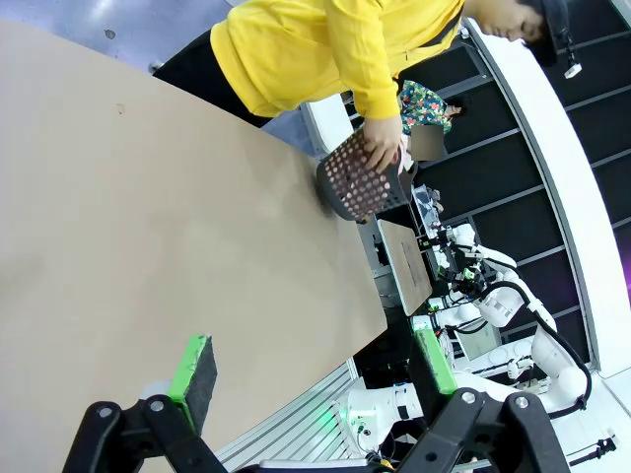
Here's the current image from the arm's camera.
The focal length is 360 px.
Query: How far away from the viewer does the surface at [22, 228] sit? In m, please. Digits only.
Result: 0.28
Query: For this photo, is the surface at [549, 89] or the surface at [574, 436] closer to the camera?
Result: surface at [574, 436]
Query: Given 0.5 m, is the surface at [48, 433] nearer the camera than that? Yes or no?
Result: yes
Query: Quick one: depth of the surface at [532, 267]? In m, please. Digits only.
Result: 3.79
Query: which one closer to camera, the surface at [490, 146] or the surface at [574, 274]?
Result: surface at [574, 274]
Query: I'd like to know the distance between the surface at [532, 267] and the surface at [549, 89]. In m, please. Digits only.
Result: 2.26
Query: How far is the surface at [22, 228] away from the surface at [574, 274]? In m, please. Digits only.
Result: 4.69
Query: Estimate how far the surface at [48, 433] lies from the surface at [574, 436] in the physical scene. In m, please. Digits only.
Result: 3.67
